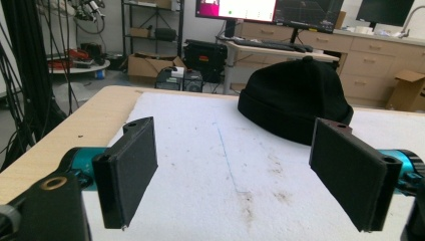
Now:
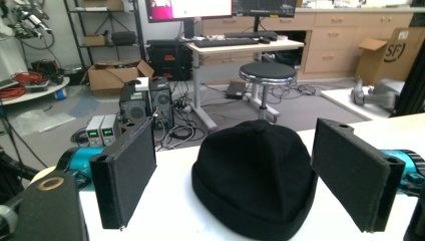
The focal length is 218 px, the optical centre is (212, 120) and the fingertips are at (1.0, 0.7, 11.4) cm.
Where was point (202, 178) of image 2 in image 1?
[251, 94]
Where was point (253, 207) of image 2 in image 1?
[296, 112]
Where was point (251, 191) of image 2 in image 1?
[294, 104]
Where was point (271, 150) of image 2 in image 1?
[318, 73]
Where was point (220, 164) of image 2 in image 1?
[267, 87]
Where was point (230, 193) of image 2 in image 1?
[276, 102]
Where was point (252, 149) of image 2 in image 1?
[299, 75]
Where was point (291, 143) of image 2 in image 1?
[333, 77]
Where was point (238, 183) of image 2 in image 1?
[283, 98]
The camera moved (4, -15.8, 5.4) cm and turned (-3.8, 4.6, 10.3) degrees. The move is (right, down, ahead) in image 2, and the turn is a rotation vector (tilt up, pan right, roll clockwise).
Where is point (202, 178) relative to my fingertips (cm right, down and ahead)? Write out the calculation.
Match in image 1: (251, 94)
Lens distortion: small
Without the rotation = (251, 94) rotated by (3.8, -4.6, -10.3) degrees = (227, 75)
Shift in y = 75 - 178 = -103 px
Pixels from centre = 75 - 120 = -45 px
Depth = (focal length * move down - pixels from centre * move ahead) / shift = (218 * (-15.8) - (-45) * 5.4) / (-103) = (-3444.4 - (-243)) / (-103) = -3201.4 / (-103) = 31.1 cm
Right of the camera = (x - centre x) * depth / focal length = (202 - 212) * 31.1 / 218 = -1.4 cm
Down from the camera = (y - centre y) * depth / focal length = (178 - 120) * 31.1 / 218 = 8.3 cm
Offset = (right, down, depth) - fingertips = (-1.4, 8.3, 31.1) - (1.0, 0.7, 11.4) = (-2.4, 7.6, 19.7) cm
Between the fingers? no
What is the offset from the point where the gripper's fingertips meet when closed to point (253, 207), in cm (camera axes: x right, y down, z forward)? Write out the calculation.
Match in image 1: (296, 112)
Lens distortion: small
Without the rotation = (296, 112) rotated by (3.8, -4.6, -10.3) degrees = (273, 85)
Shift in y = 85 - 207 = -122 px
Pixels from centre = 85 - 120 = -35 px
Depth = (focal length * move down - pixels from centre * move ahead) / shift = (218 * (-15.8) - (-35) * 5.4) / (-122) = (-3444.4 - (-189)) / (-122) = -3255.4 / (-122) = 26.7 cm
Right of the camera = (x - centre x) * depth / focal length = (253 - 212) * 26.7 / 218 = 5.0 cm
Down from the camera = (y - centre y) * depth / focal length = (207 - 120) * 26.7 / 218 = 10.7 cm
Offset = (right, down, depth) - fingertips = (5.0, 10.7, 26.7) - (1.0, 0.7, 11.4) = (4.0, 10.0, 15.3) cm
Between the fingers? no
